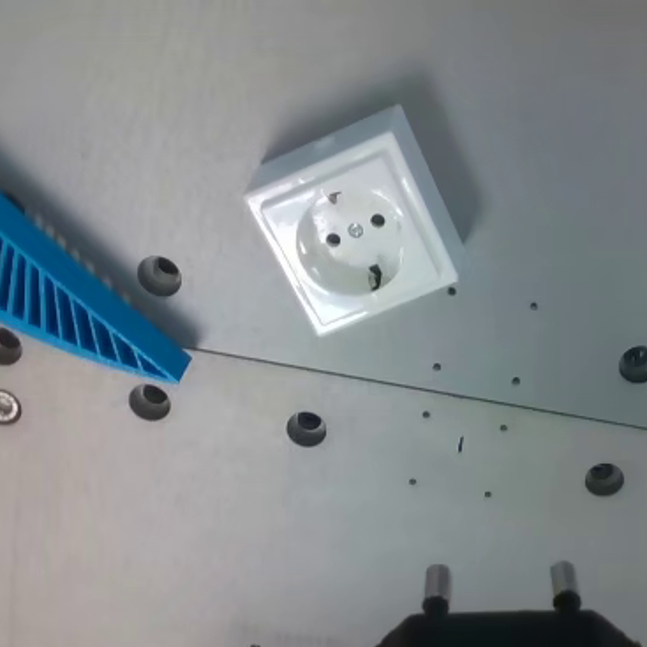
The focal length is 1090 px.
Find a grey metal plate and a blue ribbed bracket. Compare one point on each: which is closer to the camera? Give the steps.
Grey metal plate: at (106, 559), depth ≈ 52.6 cm
Blue ribbed bracket: at (39, 295), depth ≈ 43.3 cm
Comparison: 43.3 < 52.6
Closer: blue ribbed bracket
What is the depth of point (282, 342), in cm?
47.2
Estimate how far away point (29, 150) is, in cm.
43.5
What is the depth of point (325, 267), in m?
0.412
